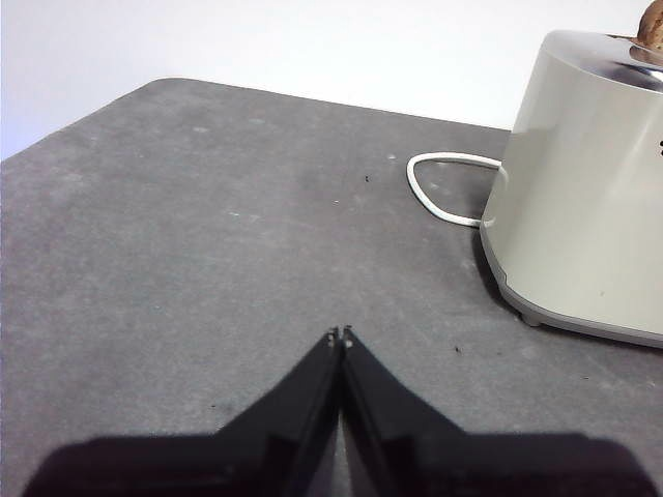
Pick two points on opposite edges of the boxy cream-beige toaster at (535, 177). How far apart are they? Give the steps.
Real size ~ 18.2 cm
Opposite edges: (535, 66), (535, 324)
Size in pixels = 324 - 66 = 258 px
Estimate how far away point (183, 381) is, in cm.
25.7
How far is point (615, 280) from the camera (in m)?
0.29
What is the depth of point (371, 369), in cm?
10.4
